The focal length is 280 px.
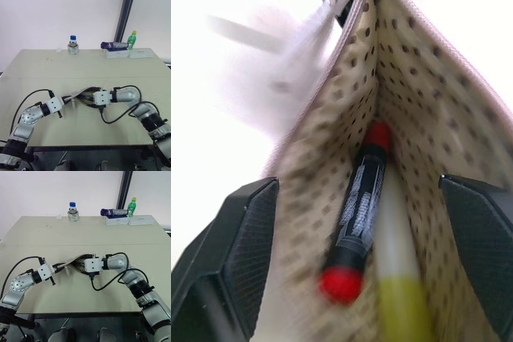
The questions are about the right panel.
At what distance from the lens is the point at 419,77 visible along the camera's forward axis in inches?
4.60

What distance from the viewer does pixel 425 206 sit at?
0.141 meters

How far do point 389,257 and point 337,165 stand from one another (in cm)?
5.8

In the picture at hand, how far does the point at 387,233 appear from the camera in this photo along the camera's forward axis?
15.8 centimetres

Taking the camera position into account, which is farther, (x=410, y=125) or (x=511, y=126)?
(x=410, y=125)

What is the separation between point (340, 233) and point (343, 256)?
0.044ft

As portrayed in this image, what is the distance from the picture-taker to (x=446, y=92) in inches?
4.18

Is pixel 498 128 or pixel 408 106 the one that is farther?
pixel 408 106

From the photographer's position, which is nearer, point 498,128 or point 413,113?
point 498,128

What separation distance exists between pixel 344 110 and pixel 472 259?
0.269 feet

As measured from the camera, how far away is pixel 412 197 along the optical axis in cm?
16.1

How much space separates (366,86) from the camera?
0.450 feet

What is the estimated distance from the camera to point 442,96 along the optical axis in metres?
0.110

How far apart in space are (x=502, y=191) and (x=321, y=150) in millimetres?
82

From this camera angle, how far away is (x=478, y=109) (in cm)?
9.0

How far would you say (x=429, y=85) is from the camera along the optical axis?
0.374 feet

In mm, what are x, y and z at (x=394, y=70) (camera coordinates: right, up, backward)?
(24, 46, -129)

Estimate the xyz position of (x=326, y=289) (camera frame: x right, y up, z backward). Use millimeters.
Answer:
(-7, -54, -127)

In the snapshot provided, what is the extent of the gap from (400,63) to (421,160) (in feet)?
0.152

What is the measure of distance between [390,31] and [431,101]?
0.033 meters

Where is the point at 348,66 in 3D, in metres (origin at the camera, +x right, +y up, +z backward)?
(0.003, 0.044, -0.118)
